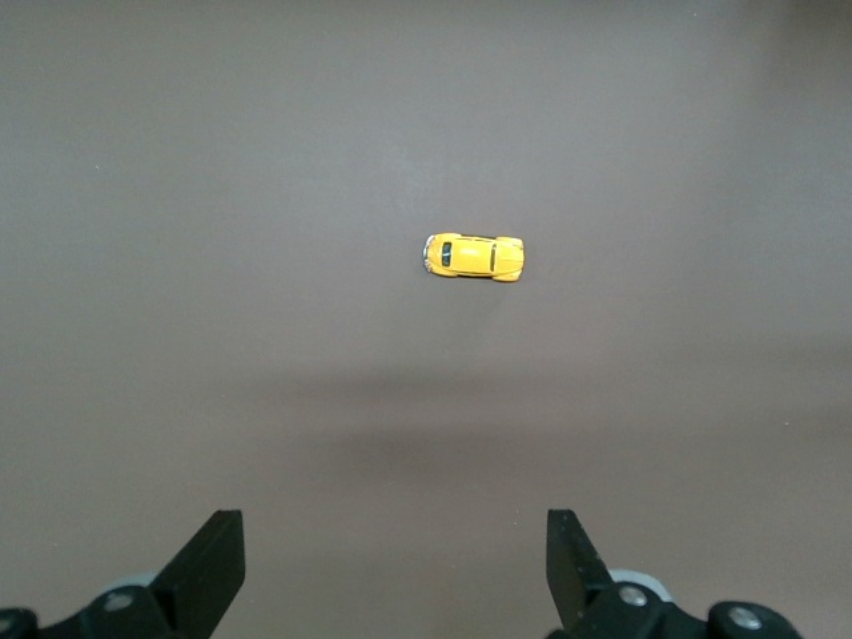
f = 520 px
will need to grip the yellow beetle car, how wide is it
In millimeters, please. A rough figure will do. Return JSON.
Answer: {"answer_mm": 43}
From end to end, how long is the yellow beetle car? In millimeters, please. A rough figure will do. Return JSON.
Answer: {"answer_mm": 109}
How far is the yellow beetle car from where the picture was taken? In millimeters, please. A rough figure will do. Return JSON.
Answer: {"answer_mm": 551}
